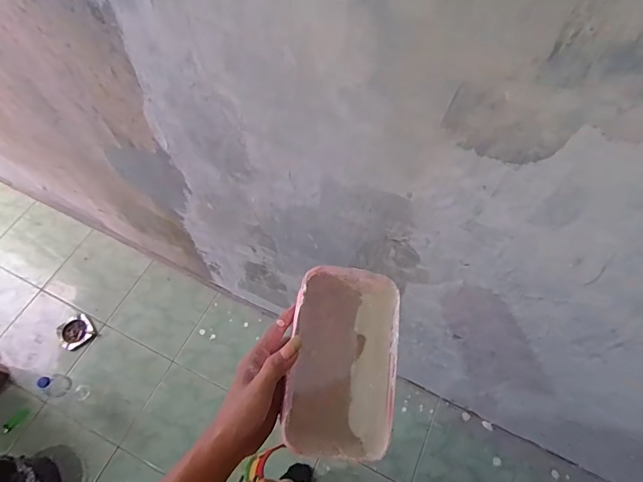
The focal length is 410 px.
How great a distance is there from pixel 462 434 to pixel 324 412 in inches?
44.67

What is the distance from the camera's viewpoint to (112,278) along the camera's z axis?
1.58 metres

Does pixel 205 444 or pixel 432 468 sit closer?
pixel 205 444

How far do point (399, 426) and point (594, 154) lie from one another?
121.9cm

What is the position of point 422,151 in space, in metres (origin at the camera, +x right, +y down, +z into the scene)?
(0.131, -0.116, 0.528)

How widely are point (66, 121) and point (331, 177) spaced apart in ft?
2.41

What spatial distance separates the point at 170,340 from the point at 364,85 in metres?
1.27

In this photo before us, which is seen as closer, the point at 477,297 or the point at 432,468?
the point at 477,297

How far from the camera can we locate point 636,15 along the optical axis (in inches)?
12.23

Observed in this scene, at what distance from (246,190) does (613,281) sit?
25.29 inches

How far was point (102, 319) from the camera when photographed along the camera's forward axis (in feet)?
4.93

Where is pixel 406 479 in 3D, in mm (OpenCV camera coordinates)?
(282, 786, 1339)

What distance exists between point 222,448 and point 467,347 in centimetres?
75.4

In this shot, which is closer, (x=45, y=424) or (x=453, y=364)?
(x=453, y=364)

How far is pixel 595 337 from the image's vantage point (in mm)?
683

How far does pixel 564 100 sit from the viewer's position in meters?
0.39

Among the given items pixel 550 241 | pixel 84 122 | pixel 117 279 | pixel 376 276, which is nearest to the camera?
pixel 376 276

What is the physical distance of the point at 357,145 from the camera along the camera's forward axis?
58.1 centimetres

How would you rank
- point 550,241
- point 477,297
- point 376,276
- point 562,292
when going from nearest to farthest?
point 376,276 < point 550,241 < point 562,292 < point 477,297

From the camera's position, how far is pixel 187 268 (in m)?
1.54

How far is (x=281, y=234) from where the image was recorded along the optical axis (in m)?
0.95

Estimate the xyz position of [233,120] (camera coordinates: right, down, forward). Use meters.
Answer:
(-0.146, -0.198, 0.669)

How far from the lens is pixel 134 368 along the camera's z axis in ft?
4.62
